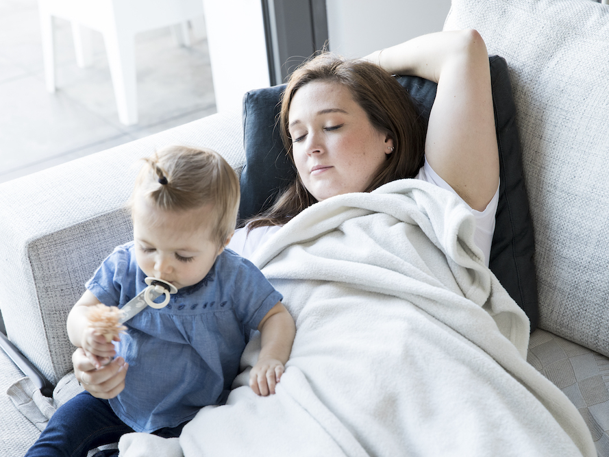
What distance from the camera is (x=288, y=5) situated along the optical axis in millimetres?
2126

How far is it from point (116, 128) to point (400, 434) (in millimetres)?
1697

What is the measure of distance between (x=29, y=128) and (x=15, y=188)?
0.84 m

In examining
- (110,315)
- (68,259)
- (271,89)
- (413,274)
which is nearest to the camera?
(110,315)

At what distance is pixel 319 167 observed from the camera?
1.28m

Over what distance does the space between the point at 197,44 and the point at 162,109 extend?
11.3 inches

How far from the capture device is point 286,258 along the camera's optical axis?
1.17 metres

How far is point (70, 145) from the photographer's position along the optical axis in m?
2.15

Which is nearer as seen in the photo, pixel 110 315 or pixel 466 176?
pixel 110 315

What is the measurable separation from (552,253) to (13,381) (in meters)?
1.19

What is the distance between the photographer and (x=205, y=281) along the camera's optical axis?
1029 millimetres

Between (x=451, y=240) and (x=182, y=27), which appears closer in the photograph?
(x=451, y=240)

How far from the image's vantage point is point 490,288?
112 centimetres

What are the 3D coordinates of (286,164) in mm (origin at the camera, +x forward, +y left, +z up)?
(1435, 44, 151)

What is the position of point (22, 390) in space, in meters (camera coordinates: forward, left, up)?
(1.30, 0.61, -0.35)

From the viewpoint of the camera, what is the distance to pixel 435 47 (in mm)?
1332

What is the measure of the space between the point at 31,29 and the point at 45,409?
1.30 m

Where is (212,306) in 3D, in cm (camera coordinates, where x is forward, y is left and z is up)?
(104, 16, -13)

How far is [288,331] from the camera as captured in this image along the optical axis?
106 centimetres

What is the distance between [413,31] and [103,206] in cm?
130

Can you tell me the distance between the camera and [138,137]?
225 cm

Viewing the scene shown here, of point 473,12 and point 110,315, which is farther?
point 473,12

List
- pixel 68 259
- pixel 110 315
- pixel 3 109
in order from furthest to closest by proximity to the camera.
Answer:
1. pixel 3 109
2. pixel 68 259
3. pixel 110 315
